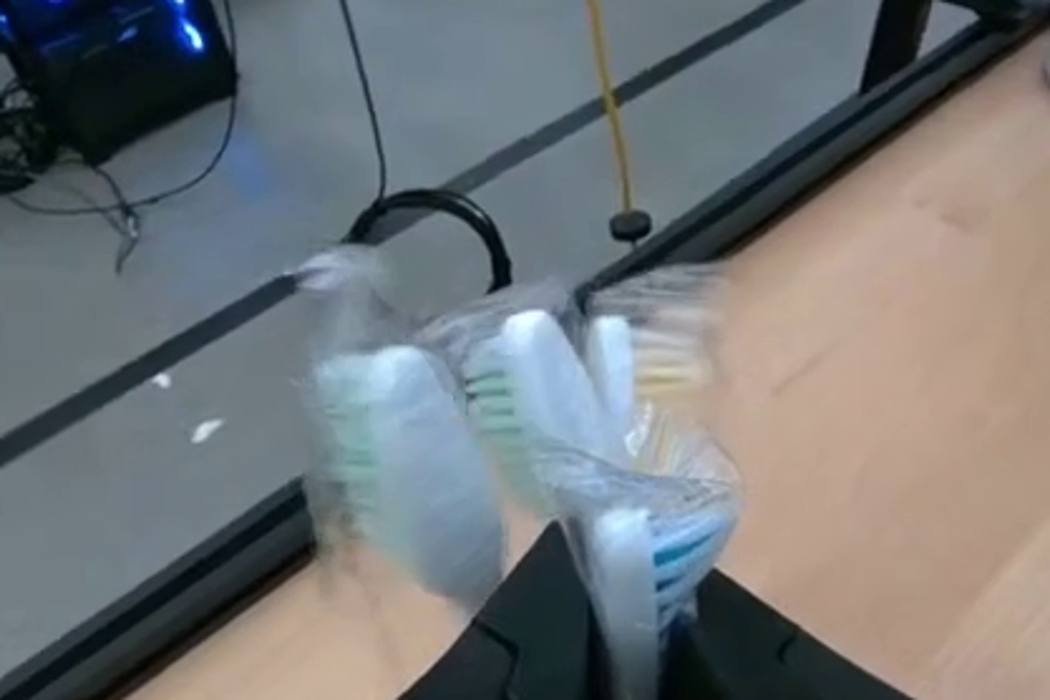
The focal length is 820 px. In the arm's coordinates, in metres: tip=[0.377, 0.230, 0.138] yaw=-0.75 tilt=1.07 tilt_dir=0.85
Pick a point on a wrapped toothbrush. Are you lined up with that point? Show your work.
Wrapped toothbrush: at (620, 580)
Where the gripper would land if lowered straight down: (608, 555)
Offset right in the picture ≈ 0.000 m
Offset up in the picture ≈ -0.019 m
Picture right, in the arm's axes = (cos(yaw), sin(yaw)) = (cos(-0.75), sin(-0.75)) = (0.732, -0.682)
Picture up, in the arm's axes = (-sin(yaw), cos(yaw)) = (0.682, 0.732)
Move = offset right · picture right + offset up · picture up = 0.000 · (0.732, -0.682) + (-0.019) · (0.682, 0.732) = (-0.013, -0.014) m
New position = tip + move = (0.377, 0.230) + (-0.013, -0.014) = (0.364, 0.216) m
Length of the move = √((-0.013)² + (-0.014)²) = 0.019 m
Lined up (within 0.02 m)? 0.019 < 0.02, so yes
